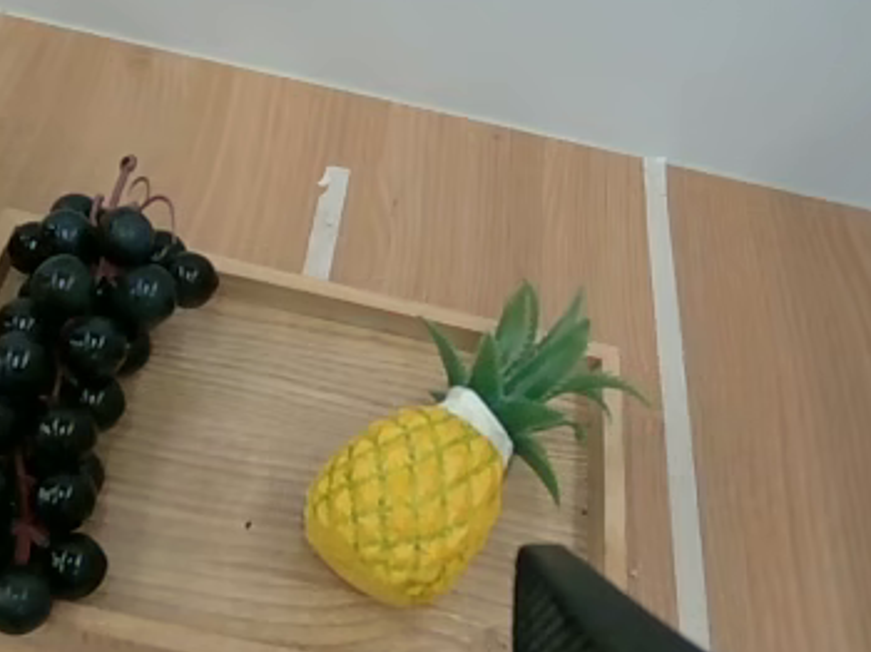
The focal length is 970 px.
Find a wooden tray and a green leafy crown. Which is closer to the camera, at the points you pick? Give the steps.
Wooden tray: at (257, 379), depth ≈ 38.5 cm
Green leafy crown: at (516, 372), depth ≈ 34.2 cm
Depths: 34.2 < 38.5
Answer: green leafy crown
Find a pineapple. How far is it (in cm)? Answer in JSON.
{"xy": [406, 501], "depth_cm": 30.0}
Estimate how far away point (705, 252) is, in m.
0.48
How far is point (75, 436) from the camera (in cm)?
31.4
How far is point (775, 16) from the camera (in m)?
0.44
